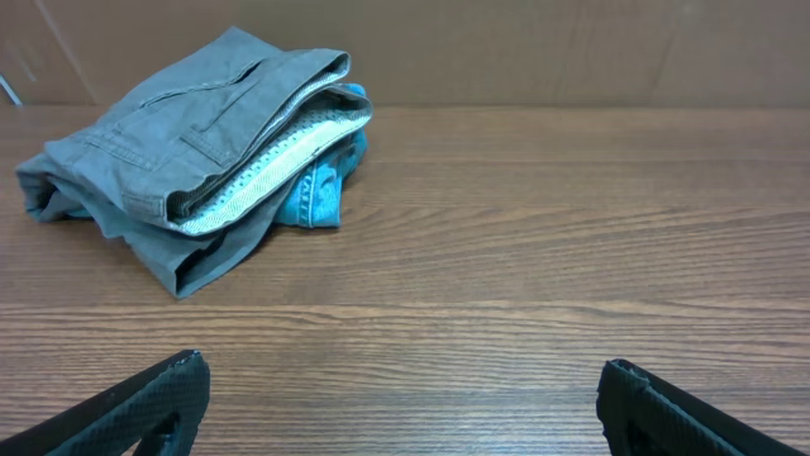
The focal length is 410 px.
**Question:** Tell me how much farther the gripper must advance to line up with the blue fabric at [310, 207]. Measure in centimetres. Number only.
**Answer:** 26.3

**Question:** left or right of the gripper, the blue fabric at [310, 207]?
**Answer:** left

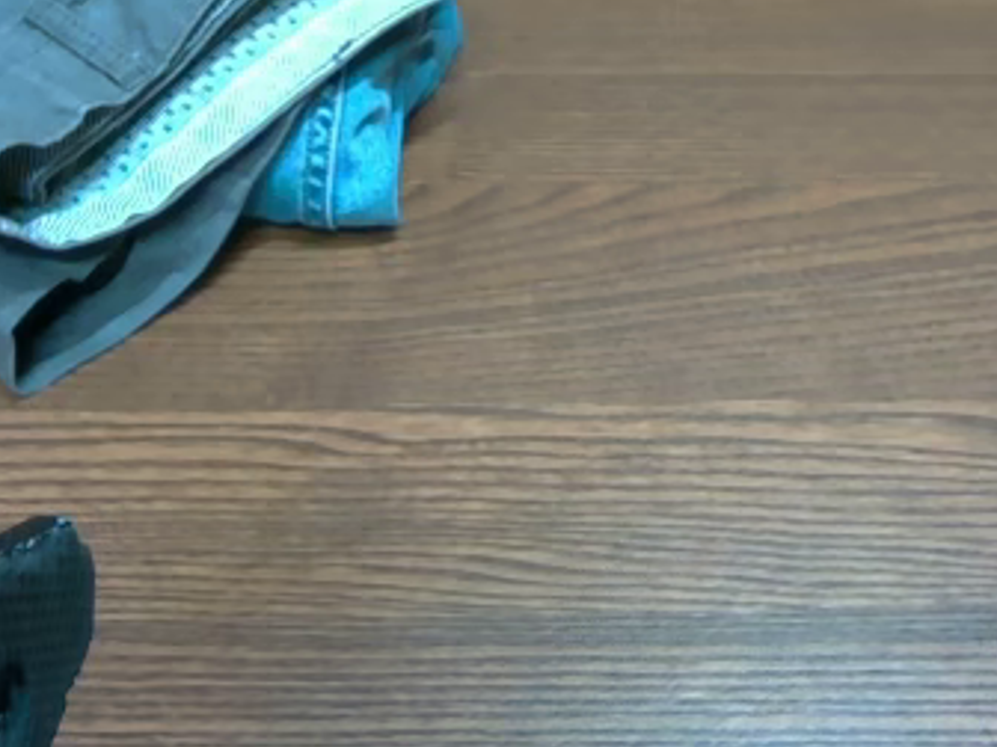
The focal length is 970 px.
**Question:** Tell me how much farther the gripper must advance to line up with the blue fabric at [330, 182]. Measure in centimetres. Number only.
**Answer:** 25.8

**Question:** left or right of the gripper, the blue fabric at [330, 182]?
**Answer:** left

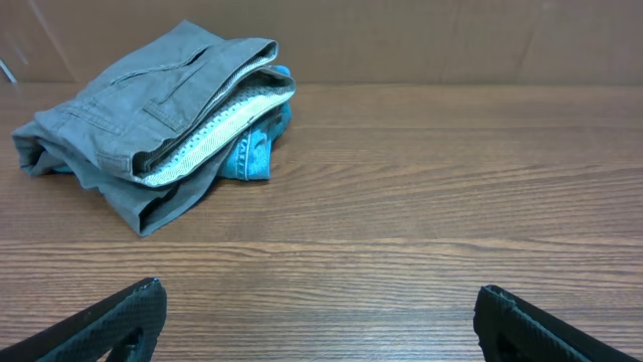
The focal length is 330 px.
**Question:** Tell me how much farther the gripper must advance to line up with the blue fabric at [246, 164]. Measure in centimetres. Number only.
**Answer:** 25.8

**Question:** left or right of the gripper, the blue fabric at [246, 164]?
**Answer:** left

